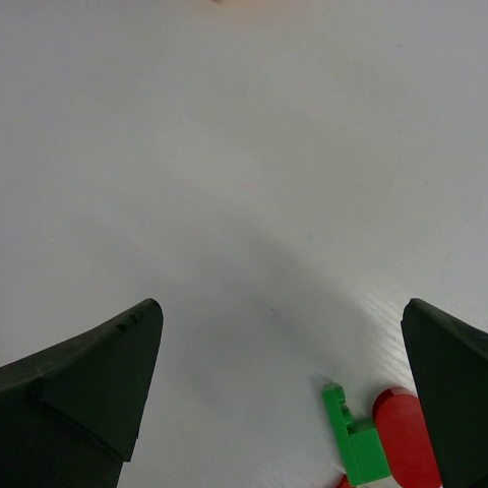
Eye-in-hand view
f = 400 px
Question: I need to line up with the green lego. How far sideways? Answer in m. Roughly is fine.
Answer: Right by 0.05 metres

